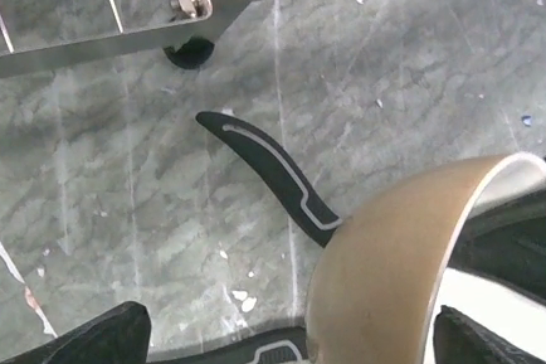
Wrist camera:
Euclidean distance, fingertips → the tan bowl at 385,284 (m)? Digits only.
0.028
